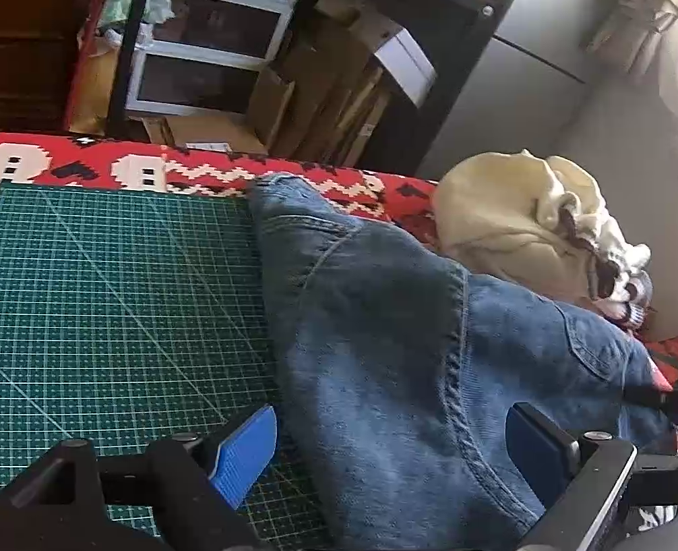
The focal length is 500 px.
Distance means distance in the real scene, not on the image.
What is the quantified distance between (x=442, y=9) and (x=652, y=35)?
737 millimetres

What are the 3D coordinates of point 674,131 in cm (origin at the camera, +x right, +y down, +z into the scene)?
(112.9, -50.8, 137.8)

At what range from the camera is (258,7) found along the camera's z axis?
1.45 m

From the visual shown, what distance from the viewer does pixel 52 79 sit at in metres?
1.17

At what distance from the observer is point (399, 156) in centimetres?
164.1

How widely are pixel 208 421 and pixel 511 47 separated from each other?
1.50m

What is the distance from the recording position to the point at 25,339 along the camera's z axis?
10.17 inches

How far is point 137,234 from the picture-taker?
364 millimetres

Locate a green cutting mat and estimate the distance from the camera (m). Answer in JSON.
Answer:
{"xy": [110, 311], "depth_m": 0.300}

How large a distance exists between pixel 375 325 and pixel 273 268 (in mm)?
86

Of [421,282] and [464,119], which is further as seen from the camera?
[464,119]

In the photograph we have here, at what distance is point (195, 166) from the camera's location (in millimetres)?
471

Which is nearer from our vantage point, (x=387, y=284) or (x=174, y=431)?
(x=174, y=431)

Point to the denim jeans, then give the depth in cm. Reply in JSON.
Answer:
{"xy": [393, 336], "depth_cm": 27.9}

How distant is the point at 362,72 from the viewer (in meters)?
1.39

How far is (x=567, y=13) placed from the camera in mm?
1386

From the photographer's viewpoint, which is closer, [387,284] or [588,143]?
[387,284]

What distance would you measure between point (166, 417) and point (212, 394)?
0.110 ft

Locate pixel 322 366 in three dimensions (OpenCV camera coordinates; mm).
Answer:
(-9, 50, 273)
